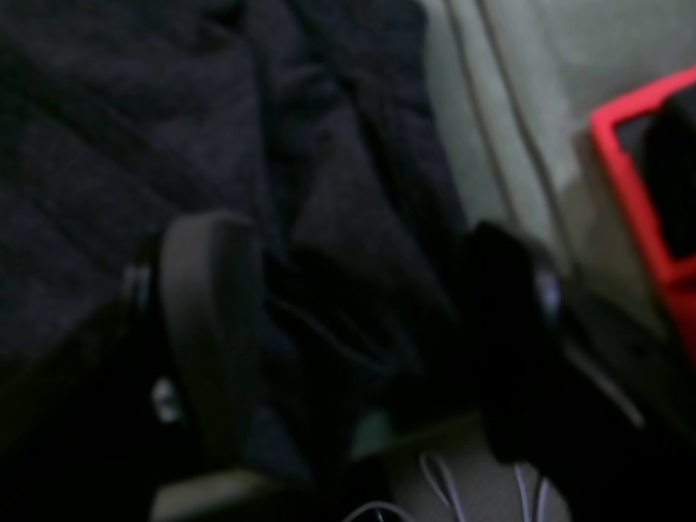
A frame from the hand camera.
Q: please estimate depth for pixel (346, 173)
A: 0.123 m or so.
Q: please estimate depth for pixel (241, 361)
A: 0.092 m or so.
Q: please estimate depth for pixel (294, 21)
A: 0.149 m or so.
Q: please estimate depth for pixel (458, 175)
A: 0.126 m or so.
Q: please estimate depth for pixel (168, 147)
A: 0.144 m or so.
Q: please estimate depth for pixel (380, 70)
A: 0.136 m or so.
